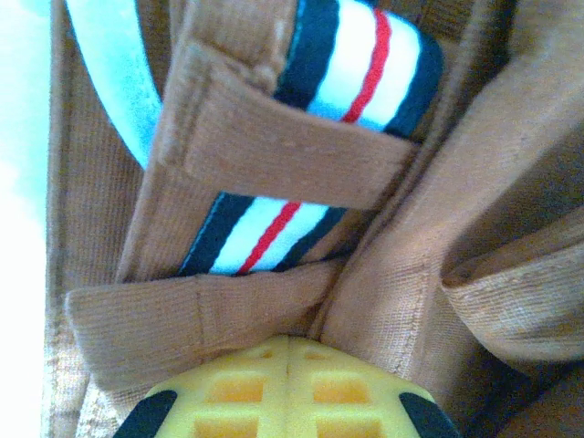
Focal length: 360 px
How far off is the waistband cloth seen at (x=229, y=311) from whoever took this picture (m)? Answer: About 0.072 metres.
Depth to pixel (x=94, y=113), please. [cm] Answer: About 6.0 centimetres.
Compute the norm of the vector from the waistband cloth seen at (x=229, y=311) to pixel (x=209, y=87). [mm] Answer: About 43 millimetres.
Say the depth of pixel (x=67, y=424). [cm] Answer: About 9.2 centimetres.
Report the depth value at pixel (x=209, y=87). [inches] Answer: About 1.9 inches.
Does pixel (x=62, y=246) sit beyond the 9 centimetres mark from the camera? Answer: No.
